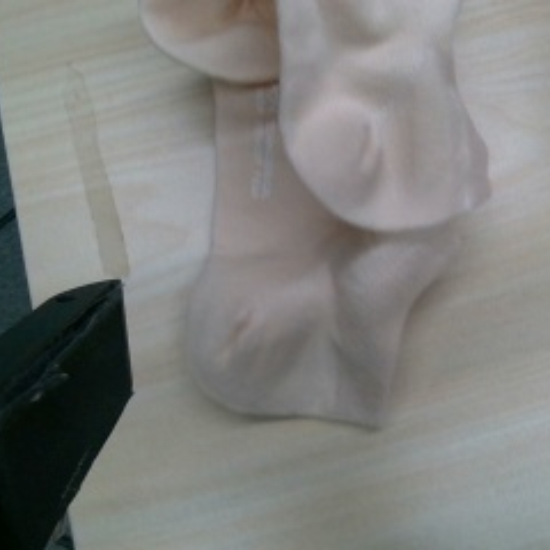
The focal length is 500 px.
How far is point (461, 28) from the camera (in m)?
0.194
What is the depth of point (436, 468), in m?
0.163
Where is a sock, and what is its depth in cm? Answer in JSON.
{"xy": [310, 285], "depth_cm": 17.6}
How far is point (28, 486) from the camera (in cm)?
6.4
